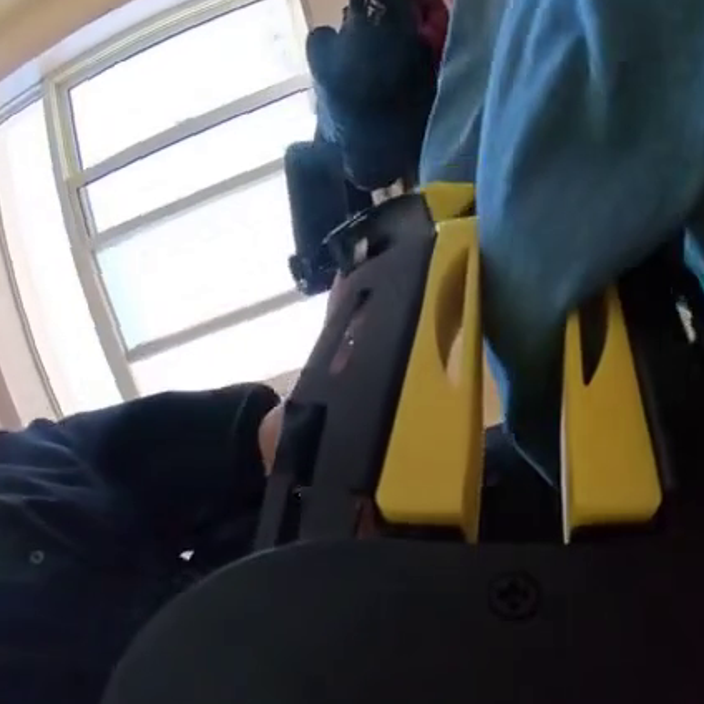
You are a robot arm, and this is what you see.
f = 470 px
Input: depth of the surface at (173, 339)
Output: 211.6 cm
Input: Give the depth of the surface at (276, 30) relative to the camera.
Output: 164.0 cm
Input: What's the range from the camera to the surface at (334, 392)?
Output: 8.4 cm
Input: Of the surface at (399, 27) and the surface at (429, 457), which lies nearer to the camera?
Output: The surface at (429, 457)
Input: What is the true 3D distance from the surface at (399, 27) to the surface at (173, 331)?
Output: 181.8 cm
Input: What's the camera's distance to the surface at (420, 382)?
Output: 8.1 cm
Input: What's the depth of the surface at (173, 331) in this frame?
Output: 211.2 cm
